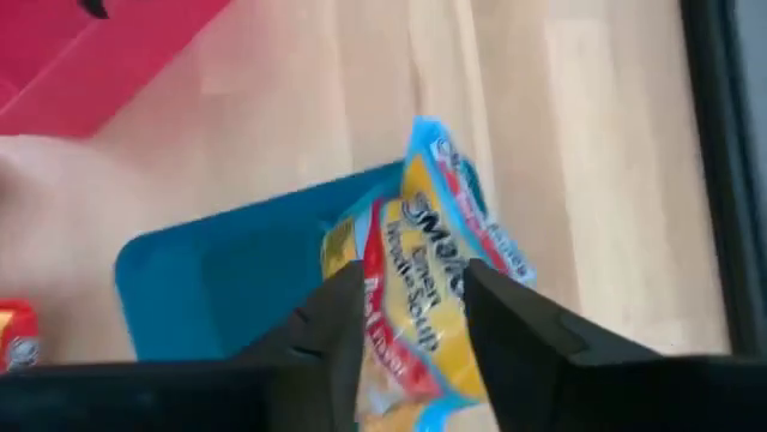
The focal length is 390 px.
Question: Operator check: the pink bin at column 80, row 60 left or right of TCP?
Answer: left

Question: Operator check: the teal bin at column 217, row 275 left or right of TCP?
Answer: left

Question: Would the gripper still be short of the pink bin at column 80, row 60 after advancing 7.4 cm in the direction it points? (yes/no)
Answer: yes

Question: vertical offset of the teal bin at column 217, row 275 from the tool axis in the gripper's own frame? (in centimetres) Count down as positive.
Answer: 6.9

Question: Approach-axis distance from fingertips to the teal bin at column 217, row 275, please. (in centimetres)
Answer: 12.7

